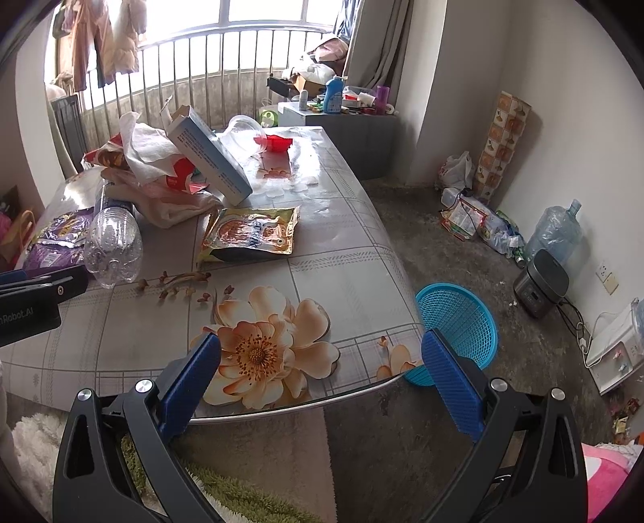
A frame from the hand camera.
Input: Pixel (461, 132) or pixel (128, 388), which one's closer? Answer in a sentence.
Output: For pixel (128, 388) versus pixel (461, 132), closer to the camera is pixel (128, 388).
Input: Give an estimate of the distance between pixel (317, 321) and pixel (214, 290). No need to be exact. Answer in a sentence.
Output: As the crow flies, pixel (317, 321) to pixel (214, 290) is 10 cm.
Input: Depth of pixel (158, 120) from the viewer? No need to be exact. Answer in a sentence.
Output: The z-distance from the camera to pixel (158, 120) is 171 cm.
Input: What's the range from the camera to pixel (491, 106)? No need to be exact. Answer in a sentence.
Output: The camera depth at pixel (491, 106) is 107 cm.
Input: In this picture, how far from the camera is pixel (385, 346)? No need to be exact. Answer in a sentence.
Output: The camera's distance to pixel (385, 346) comes out to 19 cm.
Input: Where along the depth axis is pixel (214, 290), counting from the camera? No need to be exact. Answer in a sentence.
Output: The estimated depth of pixel (214, 290) from the camera is 21 cm.
